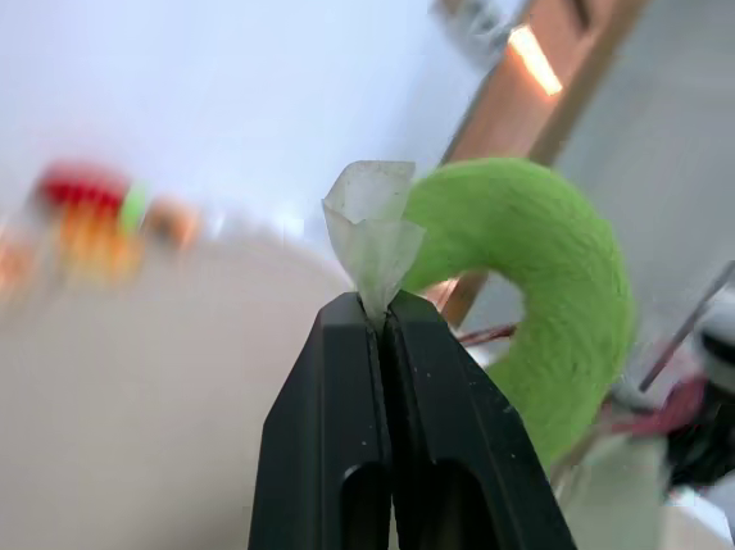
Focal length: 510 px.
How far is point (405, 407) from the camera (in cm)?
6.5
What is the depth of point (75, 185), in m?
0.559
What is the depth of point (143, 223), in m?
0.633
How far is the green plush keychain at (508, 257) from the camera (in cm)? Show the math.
Real size ≈ 5.3 cm
Edges: (439, 169), (609, 386)
Size in the image = sqrt((609 - 439)^2 + (386 - 169)^2) = 276 px
Distance = focal length * real size / size in the image = 510 * 5.3 / 276 = 9.8 cm
